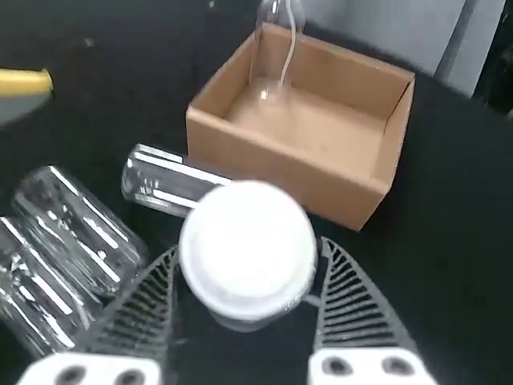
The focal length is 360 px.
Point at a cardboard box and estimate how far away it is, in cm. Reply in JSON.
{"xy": [329, 146], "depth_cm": 33.2}
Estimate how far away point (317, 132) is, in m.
0.342
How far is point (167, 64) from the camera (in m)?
0.368
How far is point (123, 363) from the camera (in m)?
0.075
